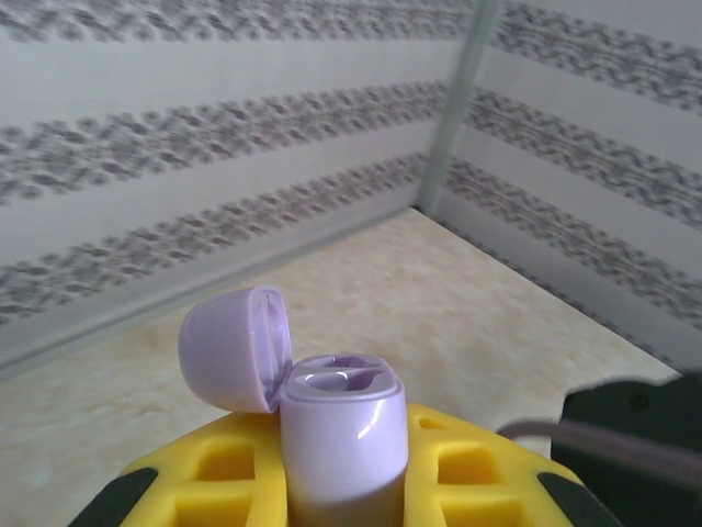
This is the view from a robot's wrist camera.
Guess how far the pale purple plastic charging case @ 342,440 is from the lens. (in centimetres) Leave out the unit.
6.1
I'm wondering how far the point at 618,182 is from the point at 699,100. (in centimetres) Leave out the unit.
13.8
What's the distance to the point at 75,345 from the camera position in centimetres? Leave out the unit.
48.4
